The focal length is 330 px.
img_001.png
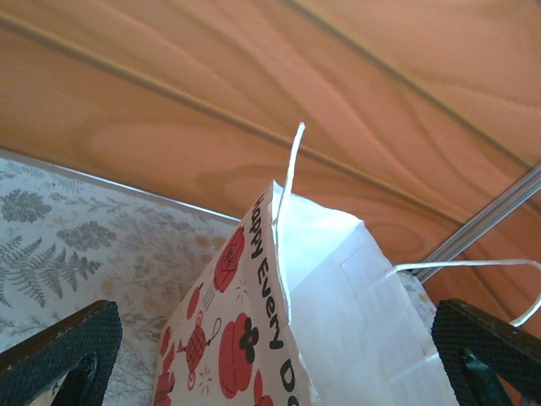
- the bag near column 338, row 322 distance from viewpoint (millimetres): 323
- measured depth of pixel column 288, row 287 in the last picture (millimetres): 384
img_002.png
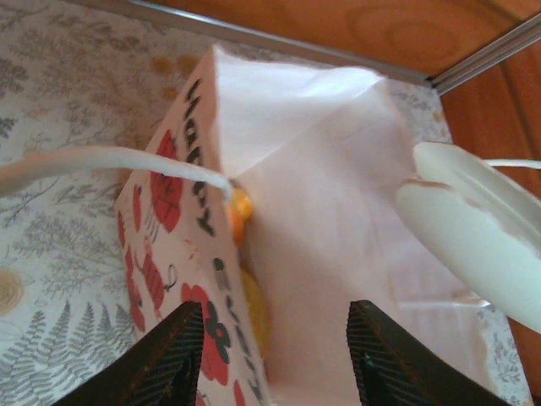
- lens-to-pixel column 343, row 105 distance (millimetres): 200
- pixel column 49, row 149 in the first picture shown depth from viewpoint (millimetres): 534
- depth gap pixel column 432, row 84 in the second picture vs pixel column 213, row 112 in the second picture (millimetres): 681
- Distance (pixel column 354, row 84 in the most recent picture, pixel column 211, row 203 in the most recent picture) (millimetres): 108
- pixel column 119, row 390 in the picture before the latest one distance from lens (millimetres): 346
